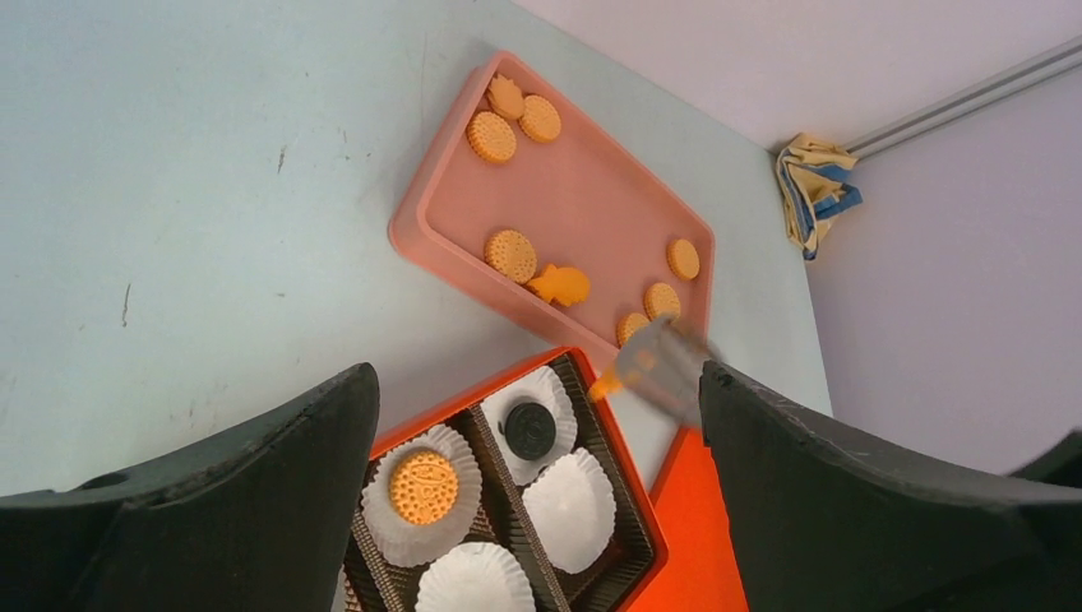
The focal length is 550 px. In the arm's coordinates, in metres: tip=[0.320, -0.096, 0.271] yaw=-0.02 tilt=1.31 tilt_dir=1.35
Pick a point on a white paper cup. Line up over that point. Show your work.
White paper cup: at (411, 545)
Going straight down, the gripper lands at: (284, 453)
Gap right in the picture: about 0.086 m
Gap up in the picture: about -0.055 m
Picture right, in the arm's axes = (cos(yaw), sin(yaw)) = (cos(-0.02), sin(-0.02)) = (1.000, -0.020)
Picture up, in the arm's axes = (-sin(yaw), cos(yaw)) = (0.020, 1.000)
Move = gap right * picture right + gap up * picture up = 0.086 * (1.000, -0.020) + (-0.055) * (0.020, 1.000) = (0.085, -0.057) m
Target = tip + move = (0.320, -0.096) + (0.085, -0.057) = (0.405, -0.153) m
Length of the move = sqrt(0.085^2 + (-0.057)^2) = 0.102 m
Lined up to begin with (within 0.02 m)? 0.102 >= 0.02, so no
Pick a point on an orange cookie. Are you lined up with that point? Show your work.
Orange cookie: at (490, 134)
Going straight down, the gripper lands at: (284, 453)
Gap right in the picture: about 0.118 m
Gap up in the picture: about 0.277 m
Picture right, in the arm's axes = (cos(yaw), sin(yaw)) = (cos(-0.02), sin(-0.02)) = (1.000, -0.020)
Picture up, in the arm's axes = (-sin(yaw), cos(yaw)) = (0.020, 1.000)
Move = gap right * picture right + gap up * picture up = 0.118 * (1.000, -0.020) + 0.277 * (0.020, 1.000) = (0.124, 0.275) m
Target = tip + move = (0.320, -0.096) + (0.124, 0.275) = (0.444, 0.179) m
Length of the move = sqrt(0.124^2 + 0.275^2) = 0.302 m
Lined up (within 0.02 m)? 0.302 >= 0.02, so no
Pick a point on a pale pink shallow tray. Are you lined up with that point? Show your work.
Pale pink shallow tray: at (573, 191)
Going straight down, the gripper lands at: (284, 453)
Gap right in the picture: about 0.226 m
Gap up in the picture: about 0.268 m
Picture right, in the arm's axes = (cos(yaw), sin(yaw)) = (cos(-0.02), sin(-0.02)) = (1.000, -0.020)
Picture up, in the arm's axes = (-sin(yaw), cos(yaw)) = (0.020, 1.000)
Move = gap right * picture right + gap up * picture up = 0.226 * (1.000, -0.020) + 0.268 * (0.020, 1.000) = (0.231, 0.263) m
Target = tip + move = (0.320, -0.096) + (0.231, 0.263) = (0.551, 0.167) m
Length of the move = sqrt(0.231^2 + 0.263^2) = 0.350 m
Lined up (within 0.02 m)? 0.350 >= 0.02, so no
